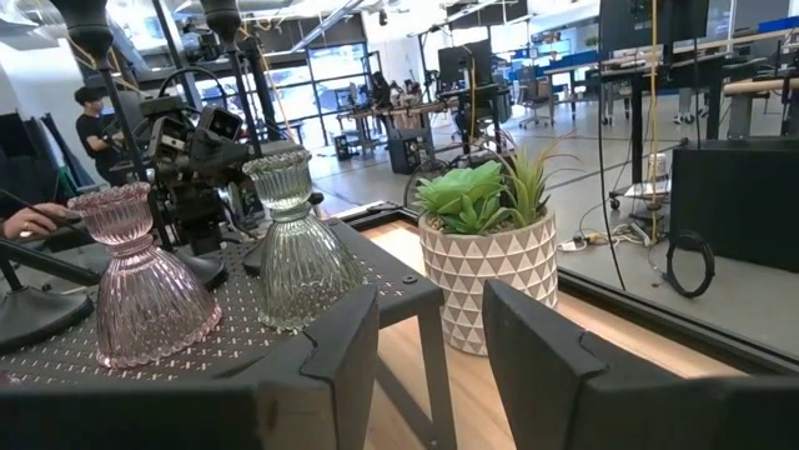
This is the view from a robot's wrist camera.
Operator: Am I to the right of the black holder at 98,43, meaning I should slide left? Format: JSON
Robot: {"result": true}
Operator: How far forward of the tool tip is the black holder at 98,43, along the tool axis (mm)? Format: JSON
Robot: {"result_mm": 190}
